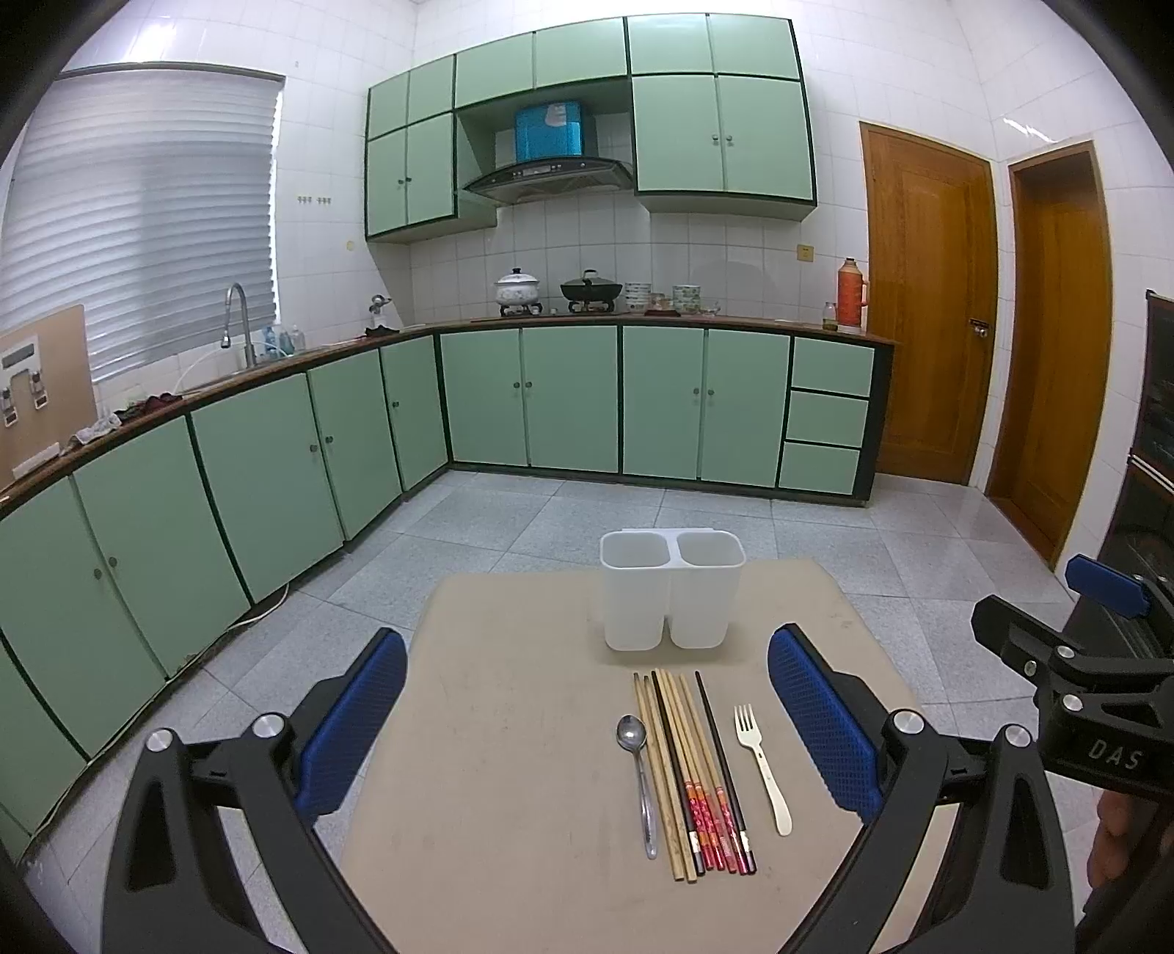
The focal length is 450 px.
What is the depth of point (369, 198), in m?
1.920
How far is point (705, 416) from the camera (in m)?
1.893
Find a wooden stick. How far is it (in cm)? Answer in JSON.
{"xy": [642, 700], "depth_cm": 42.8}
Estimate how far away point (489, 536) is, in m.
1.755
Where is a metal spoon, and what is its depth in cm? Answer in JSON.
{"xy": [629, 733], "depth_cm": 38.9}
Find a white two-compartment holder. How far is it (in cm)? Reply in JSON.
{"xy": [679, 574], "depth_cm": 44.3}
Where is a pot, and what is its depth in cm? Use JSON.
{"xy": [585, 289], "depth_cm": 197.7}
